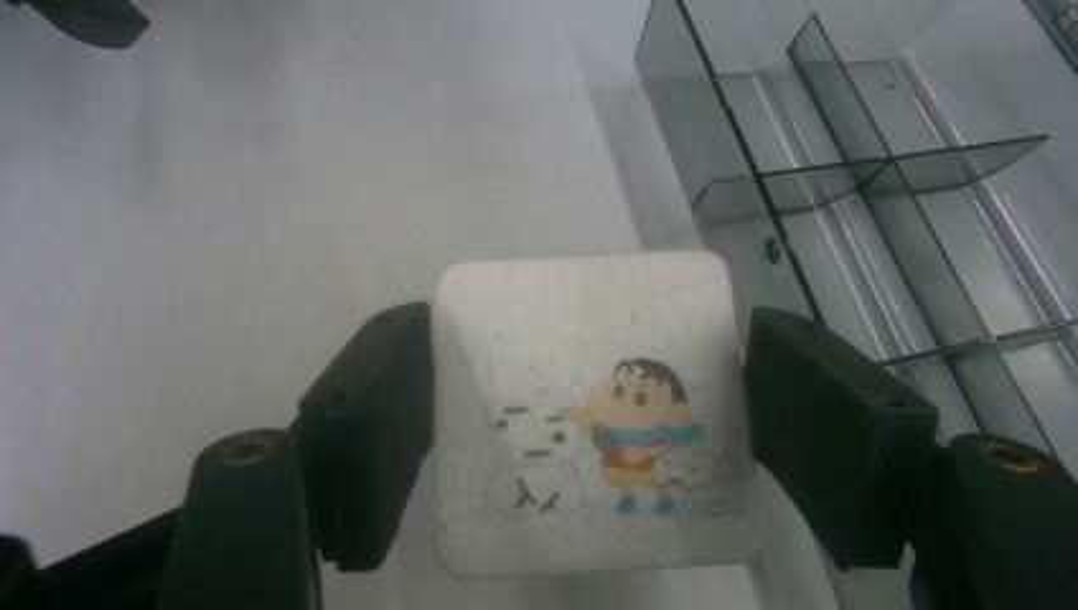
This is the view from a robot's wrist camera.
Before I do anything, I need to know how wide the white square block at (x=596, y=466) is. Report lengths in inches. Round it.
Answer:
Best guess: 2in.
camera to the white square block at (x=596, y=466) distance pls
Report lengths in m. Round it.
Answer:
The white square block at (x=596, y=466) sits about 0.08m away.
